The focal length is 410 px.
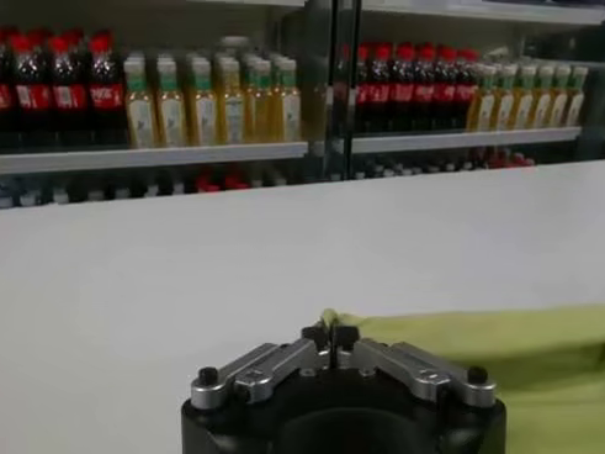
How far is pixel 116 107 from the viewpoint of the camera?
911mm

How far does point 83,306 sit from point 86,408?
0.333 ft

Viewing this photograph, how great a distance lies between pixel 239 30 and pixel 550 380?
4.027 feet

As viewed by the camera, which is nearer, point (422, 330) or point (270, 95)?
point (422, 330)

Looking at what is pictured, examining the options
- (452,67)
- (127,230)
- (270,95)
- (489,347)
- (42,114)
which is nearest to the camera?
(489,347)

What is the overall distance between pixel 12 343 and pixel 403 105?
1.079 metres

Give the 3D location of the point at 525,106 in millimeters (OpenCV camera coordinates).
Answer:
(700, -376, 1266)

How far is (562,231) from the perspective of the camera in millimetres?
465

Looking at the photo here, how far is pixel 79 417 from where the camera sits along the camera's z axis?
218mm

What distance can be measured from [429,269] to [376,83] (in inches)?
32.79

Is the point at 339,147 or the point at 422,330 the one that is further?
the point at 339,147

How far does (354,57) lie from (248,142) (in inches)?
12.89

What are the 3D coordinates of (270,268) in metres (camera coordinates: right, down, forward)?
(-0.029, 0.037, 0.366)

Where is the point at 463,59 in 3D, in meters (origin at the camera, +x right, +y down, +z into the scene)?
(0.464, -0.478, 1.163)

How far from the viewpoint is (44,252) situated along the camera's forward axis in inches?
14.73

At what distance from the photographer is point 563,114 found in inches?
52.55

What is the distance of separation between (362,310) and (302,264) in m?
0.080

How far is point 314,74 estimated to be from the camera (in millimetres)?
977

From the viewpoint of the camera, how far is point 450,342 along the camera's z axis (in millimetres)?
274

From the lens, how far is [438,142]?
119.6 centimetres

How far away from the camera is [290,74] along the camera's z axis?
1.017 m

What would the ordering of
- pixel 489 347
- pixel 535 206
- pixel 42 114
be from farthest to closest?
pixel 42 114 → pixel 535 206 → pixel 489 347

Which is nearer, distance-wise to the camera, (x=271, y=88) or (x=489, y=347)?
(x=489, y=347)
